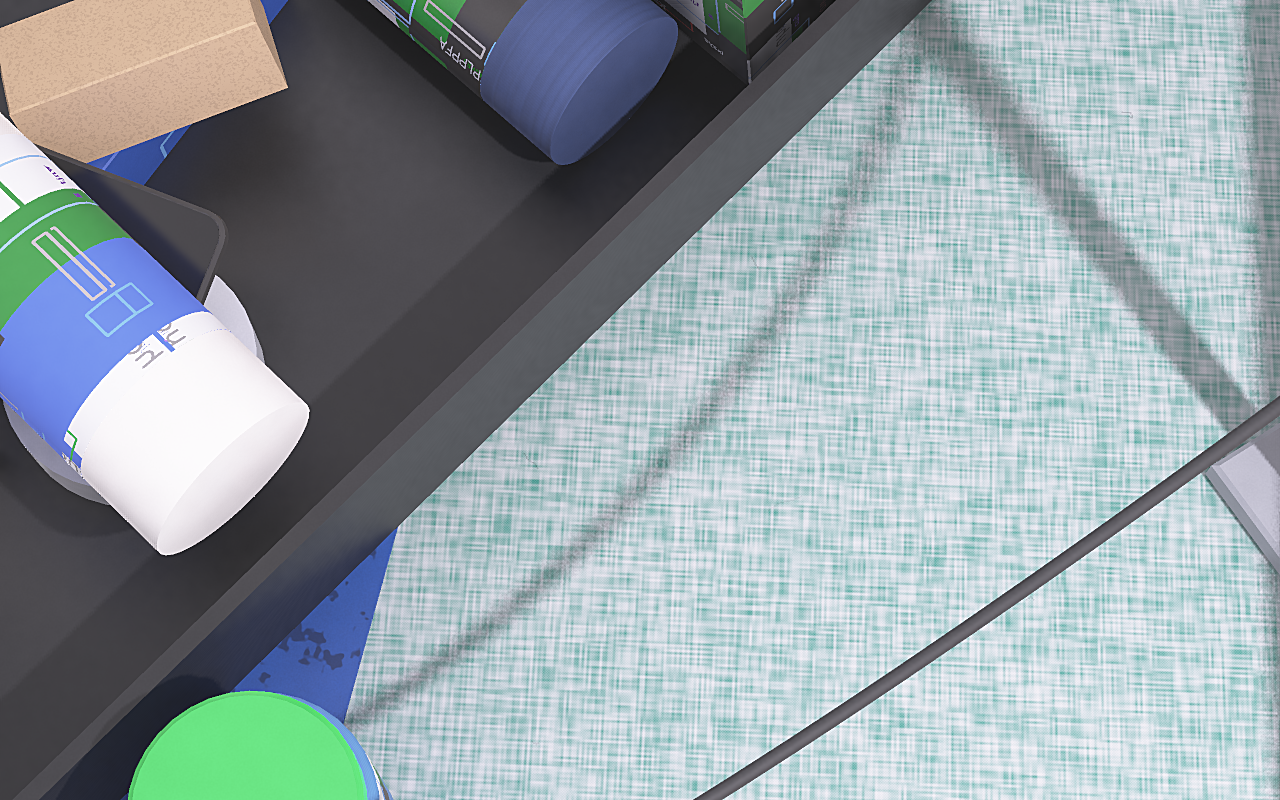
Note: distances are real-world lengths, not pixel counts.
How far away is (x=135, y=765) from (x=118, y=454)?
0.440 ft

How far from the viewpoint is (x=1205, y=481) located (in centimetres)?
95.5

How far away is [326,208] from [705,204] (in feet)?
0.53

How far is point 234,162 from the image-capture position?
1.00 metres

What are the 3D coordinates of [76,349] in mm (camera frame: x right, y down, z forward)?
(-200, -18, 839)

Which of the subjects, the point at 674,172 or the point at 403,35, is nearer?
the point at 674,172

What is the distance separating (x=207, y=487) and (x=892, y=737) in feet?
0.93

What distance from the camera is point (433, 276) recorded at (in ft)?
3.22

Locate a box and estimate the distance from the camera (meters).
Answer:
(133, 69), 0.920 meters

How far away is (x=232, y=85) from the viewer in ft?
3.09

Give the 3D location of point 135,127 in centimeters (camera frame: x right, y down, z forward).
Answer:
(-20.2, -10.9, 94.5)

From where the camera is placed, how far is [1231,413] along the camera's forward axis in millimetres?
964

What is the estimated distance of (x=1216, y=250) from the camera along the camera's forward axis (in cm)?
98.8

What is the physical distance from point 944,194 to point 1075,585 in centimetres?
17.6

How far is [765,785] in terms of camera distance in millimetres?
915

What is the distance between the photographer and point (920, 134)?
1007mm

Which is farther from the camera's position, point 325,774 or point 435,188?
point 435,188

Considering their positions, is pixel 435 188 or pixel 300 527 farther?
pixel 435 188
